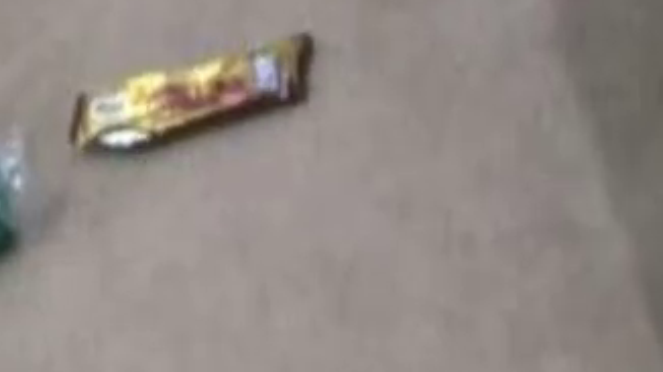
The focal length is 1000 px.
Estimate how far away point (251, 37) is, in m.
0.858
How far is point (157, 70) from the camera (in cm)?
87.3
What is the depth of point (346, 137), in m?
0.724
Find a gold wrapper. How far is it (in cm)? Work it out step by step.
Location: (153, 106)
Edge pixels: (72, 130), (307, 63)
Size in pixels = √((307 − 72)² + (130 − 63)²) = 244 px
Actual size ≈ 19.9 cm
Depth = focal length × actual size / size in pixels = 1000 × 19.9 / 244 = 81.6 cm
